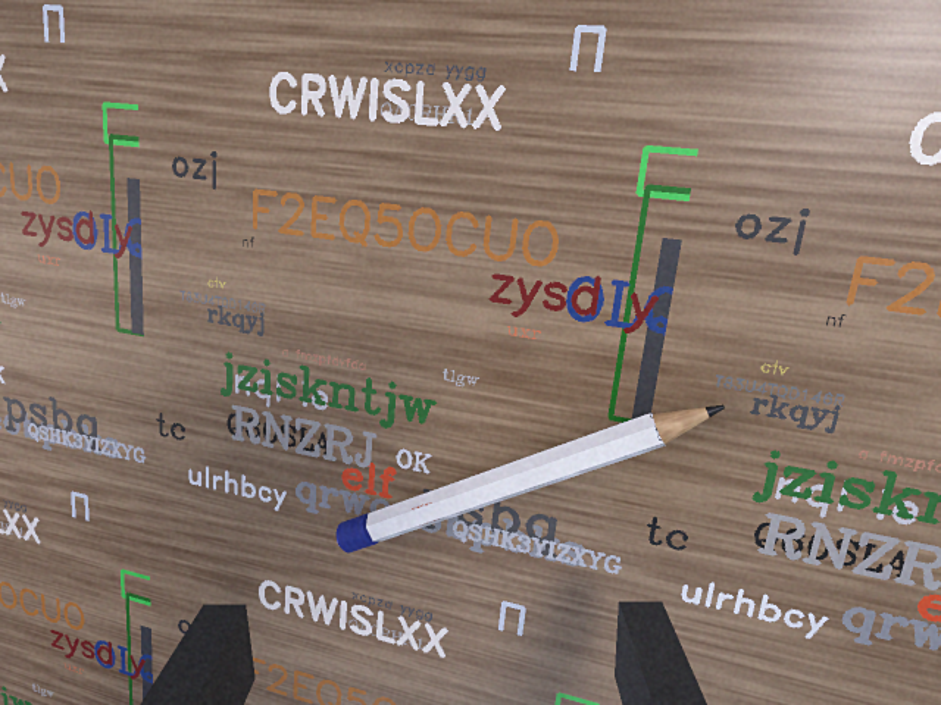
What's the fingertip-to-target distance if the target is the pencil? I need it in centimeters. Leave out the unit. 4.6
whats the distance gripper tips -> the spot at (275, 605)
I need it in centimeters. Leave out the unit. 9.2
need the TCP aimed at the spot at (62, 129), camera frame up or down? up
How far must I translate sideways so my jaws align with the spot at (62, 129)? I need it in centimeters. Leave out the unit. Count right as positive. -11.7
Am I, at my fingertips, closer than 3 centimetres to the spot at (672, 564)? No.
